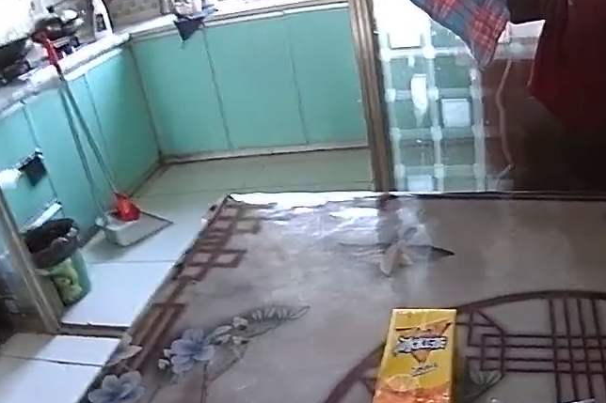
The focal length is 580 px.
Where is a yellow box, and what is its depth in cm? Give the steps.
Pixel: (415, 377)
Opposite edges: (377, 375), (455, 382)
Span in pixels = √((455 − 377)² + (382 − 375)²) = 78 px
Real span ≈ 6.0 cm
Distance from the camera = focal length × real span / span in pixels = 580 × 6.0 / 78 = 44.6 cm
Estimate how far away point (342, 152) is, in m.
2.78
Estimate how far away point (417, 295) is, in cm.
57.9
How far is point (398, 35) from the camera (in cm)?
112.8
